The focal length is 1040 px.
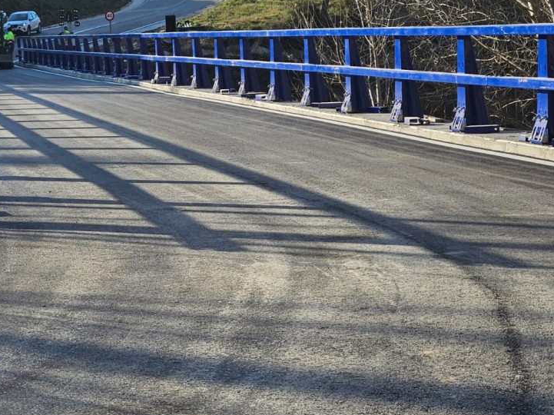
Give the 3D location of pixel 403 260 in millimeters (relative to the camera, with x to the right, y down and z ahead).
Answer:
(740, 312, 6117)

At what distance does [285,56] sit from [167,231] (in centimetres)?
4007

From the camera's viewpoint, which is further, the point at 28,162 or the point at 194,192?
the point at 28,162

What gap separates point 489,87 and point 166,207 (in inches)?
645

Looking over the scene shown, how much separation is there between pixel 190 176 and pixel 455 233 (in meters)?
3.67

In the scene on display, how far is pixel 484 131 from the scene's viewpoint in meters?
12.0

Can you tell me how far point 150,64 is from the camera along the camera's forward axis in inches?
1073

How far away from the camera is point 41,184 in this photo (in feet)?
32.0

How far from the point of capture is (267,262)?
6.24m

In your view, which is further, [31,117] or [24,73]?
[24,73]

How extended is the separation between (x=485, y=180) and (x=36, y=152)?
5678 mm

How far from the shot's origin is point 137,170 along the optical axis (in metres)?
10.4

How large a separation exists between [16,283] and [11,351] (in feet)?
4.60

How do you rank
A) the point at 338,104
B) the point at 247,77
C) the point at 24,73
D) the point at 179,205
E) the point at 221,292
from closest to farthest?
the point at 221,292
the point at 179,205
the point at 338,104
the point at 247,77
the point at 24,73

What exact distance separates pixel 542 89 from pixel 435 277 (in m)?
5.39

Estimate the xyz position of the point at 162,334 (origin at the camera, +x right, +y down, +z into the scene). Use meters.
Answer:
(-0.53, 0.59, 4.80)

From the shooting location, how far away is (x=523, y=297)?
205 inches

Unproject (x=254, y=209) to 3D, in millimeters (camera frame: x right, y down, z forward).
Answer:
(-172, 15, 8053)

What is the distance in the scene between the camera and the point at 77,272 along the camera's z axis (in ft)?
20.4

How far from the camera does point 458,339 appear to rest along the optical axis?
179 inches

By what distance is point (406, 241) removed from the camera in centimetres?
664

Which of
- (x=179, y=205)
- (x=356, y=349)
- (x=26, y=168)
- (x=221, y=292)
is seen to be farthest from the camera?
(x=26, y=168)

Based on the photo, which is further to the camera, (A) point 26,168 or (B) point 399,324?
(A) point 26,168
